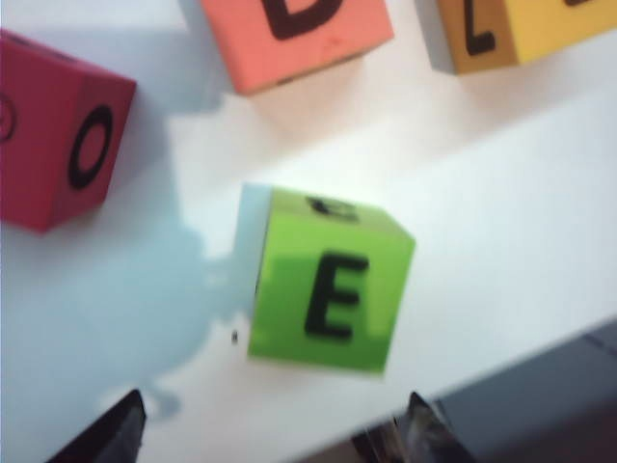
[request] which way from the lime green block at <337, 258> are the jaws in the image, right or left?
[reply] Left.
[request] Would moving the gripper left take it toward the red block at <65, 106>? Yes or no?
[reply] Yes.
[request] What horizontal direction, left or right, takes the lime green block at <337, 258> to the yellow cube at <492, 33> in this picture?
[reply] Right.
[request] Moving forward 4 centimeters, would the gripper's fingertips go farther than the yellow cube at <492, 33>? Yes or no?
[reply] No.
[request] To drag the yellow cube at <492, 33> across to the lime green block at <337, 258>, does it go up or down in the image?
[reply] Down.
